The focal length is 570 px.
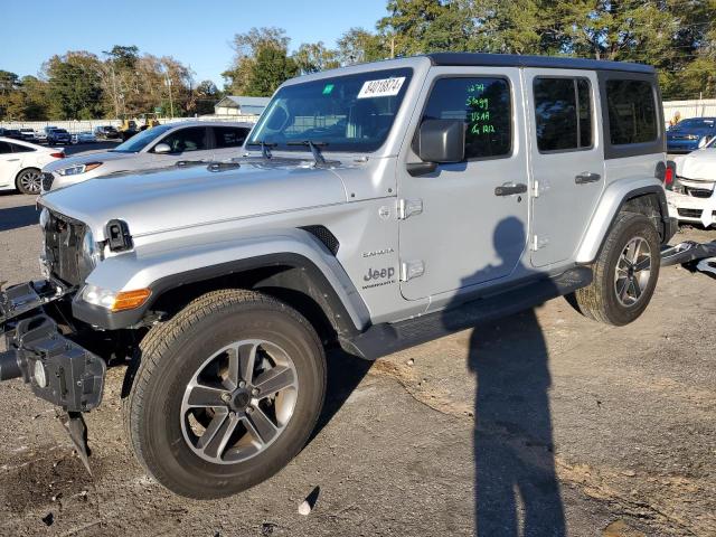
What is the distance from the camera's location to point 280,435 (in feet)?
9.55

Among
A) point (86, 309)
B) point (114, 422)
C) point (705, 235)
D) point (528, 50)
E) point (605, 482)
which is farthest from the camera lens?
point (528, 50)

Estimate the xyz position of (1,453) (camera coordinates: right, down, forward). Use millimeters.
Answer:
(-2012, 1046, 3219)

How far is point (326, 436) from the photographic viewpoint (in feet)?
11.0

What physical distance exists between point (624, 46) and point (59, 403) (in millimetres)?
48456

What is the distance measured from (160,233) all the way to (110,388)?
1972mm

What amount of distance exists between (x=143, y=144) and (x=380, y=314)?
839 centimetres

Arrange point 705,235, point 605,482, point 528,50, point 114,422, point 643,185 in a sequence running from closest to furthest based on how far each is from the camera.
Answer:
point 605,482, point 114,422, point 643,185, point 705,235, point 528,50

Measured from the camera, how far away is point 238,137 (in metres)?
10.7

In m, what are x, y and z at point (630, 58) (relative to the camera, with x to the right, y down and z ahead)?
(20.81, -16.02, 43.53)

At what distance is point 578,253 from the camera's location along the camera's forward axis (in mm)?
4488

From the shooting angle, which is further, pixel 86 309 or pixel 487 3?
pixel 487 3

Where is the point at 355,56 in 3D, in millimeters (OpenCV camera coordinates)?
(-340, -25806, 69375)

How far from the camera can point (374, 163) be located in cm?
316

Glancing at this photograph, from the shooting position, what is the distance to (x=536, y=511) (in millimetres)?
2654

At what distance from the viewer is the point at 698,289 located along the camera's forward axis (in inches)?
237

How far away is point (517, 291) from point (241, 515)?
2375mm

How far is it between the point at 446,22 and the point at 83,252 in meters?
51.1

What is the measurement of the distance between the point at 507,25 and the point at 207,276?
5008cm

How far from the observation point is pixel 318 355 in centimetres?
292

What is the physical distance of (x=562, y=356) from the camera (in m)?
4.41

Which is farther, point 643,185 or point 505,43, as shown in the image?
point 505,43

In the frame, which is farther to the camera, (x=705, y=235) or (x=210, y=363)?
(x=705, y=235)
